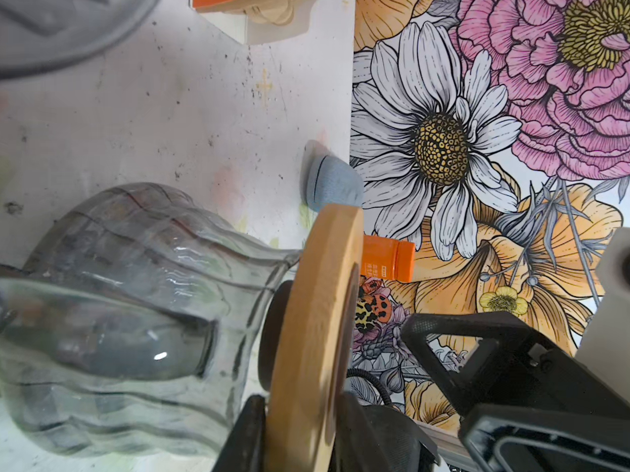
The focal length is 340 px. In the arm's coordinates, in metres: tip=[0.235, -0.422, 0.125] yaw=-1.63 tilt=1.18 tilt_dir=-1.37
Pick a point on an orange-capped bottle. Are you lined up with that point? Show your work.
Orange-capped bottle: at (388, 254)
Spot straight below the gripper: (41, 332)
Gap right in the image: about 0.361 m
Gap up in the image: about -0.068 m, ignoring height (the point only appears above the landing spot because of the viewpoint)
Image right, in the arm's axes = (cos(yaw), sin(yaw)) = (cos(-1.63), sin(-1.63)) = (-0.059, -0.998)
Image up, in the arm's axes = (-sin(yaw), cos(yaw)) = (0.998, -0.059)
Move = gap right * image right + gap up * image up = 0.361 * (-0.059, -0.998) + (-0.068) * (0.998, -0.059) = (-0.089, -0.356) m
Target = tip + move = (0.235, -0.422) + (-0.089, -0.356) = (0.146, -0.778) m
Length of the move = sqrt((-0.089)^2 + (-0.356)^2) = 0.367 m
Lined up (within 0.02 m)? 0.367 >= 0.02, so no
